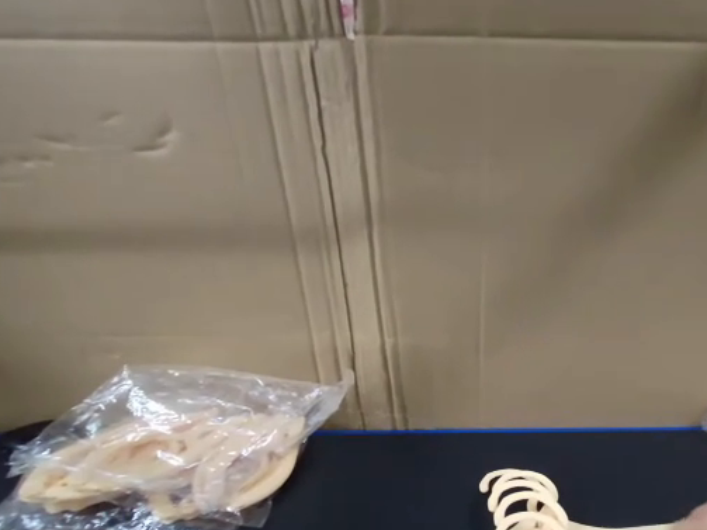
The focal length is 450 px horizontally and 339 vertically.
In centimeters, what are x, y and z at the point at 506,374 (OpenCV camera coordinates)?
(14.3, 13.5, 39.9)

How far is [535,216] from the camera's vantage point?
1.192 ft

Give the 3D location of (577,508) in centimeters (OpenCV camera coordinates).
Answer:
(20.2, 30.0, 33.1)

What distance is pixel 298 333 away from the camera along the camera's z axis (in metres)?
0.451

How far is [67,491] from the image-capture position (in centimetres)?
33.6

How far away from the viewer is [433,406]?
42.2 cm

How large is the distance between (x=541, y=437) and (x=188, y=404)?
0.358 m

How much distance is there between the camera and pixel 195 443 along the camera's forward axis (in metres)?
0.396

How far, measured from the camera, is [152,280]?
0.484 meters

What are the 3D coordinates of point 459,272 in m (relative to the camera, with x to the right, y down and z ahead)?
(0.089, 0.006, 0.386)

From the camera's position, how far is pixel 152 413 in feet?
1.292

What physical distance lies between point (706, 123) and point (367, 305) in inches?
12.93

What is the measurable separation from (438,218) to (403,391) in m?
0.217

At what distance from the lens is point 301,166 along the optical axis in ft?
1.389

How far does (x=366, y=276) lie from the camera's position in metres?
0.413
